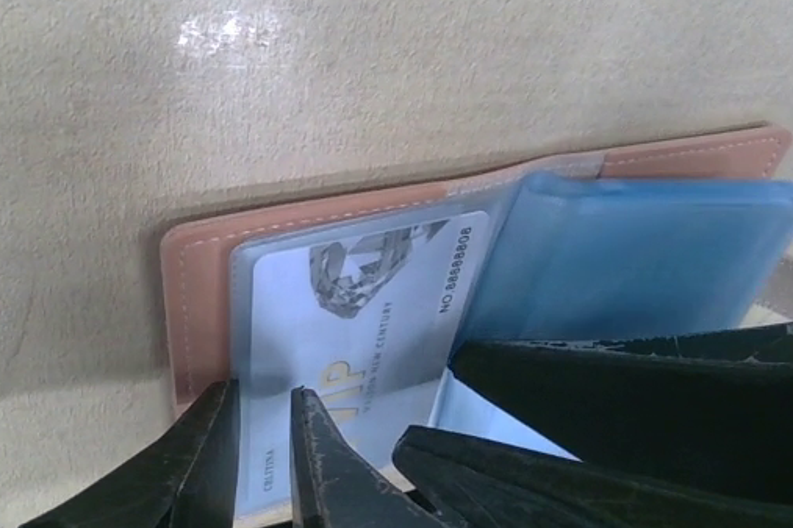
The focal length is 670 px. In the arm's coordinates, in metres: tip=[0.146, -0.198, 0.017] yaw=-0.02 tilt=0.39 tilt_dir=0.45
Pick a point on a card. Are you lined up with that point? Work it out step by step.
Card: pixel (360, 294)
Going straight down, the gripper lands at: (256, 381)
Gap right in the picture ≈ 0.024 m
Gap up in the picture ≈ 0.019 m
Picture right, in the arm's axes = (cos(yaw), sin(yaw)) = (cos(-0.02), sin(-0.02)) = (1.000, -0.020)
Picture up, in the arm's axes = (-sin(yaw), cos(yaw)) = (0.020, 1.000)
Move = gap right × picture right + gap up × picture up = 0.024 × (1.000, -0.020) + 0.019 × (0.020, 1.000) = (0.024, 0.019) m
Target = tip + move = (0.146, -0.198) + (0.024, 0.019) = (0.170, -0.179) m
Length of the move = √(0.024² + 0.019²) = 0.031 m
Lined up (within 0.02 m)? 0.031 ≥ 0.02, so no
